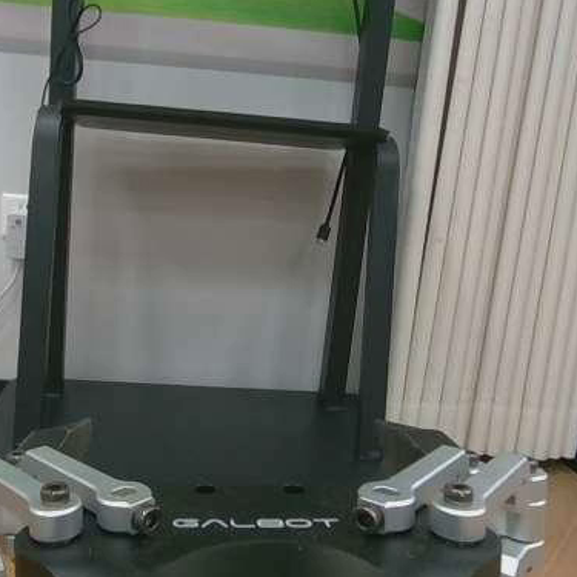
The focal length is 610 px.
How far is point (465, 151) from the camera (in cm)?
101.9
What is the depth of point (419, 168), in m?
1.04
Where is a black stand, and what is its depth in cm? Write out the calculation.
Position in the image: (36, 403)
Endpoints: (30, 184), (397, 190)
Apparent size = sqrt((397 - 30)**2 + (190 - 184)**2) = 367 px
Actual size ~ 55.4 cm
Distance = focal length * actual size / apparent size = 610 * 55.4 / 367 = 92.1 cm
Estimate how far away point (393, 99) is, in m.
1.14
